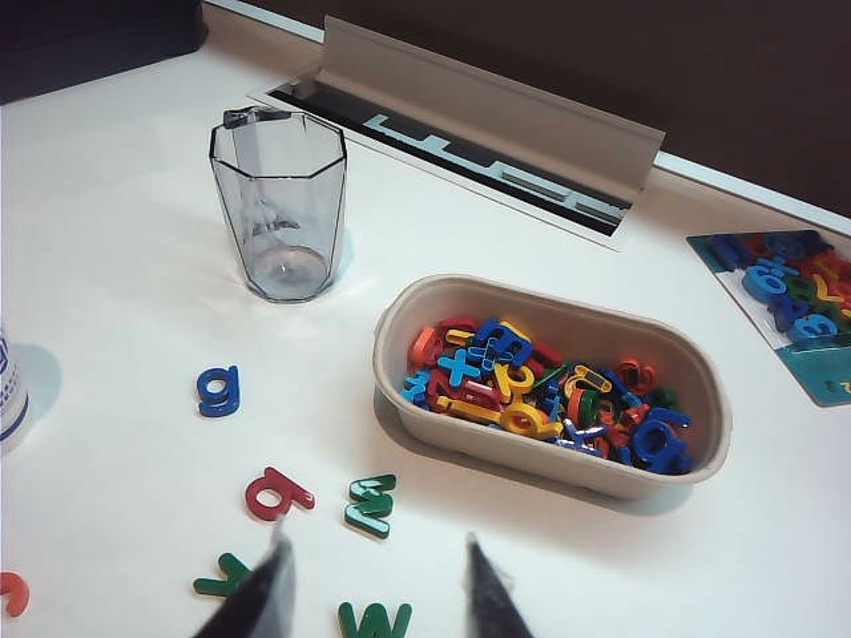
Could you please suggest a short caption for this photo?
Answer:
Colourful plastic letters on a white table
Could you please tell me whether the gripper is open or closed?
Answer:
It is open.
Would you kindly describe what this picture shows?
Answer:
A robot gripper is over a white table with a beige tub of colourful plastic letters, a clear faceted cup, several loose letters and a package of more letters and numbers at the right.
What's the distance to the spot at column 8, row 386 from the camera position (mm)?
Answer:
roughly 296 mm
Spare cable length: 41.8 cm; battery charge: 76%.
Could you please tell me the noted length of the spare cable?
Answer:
41.8 cm
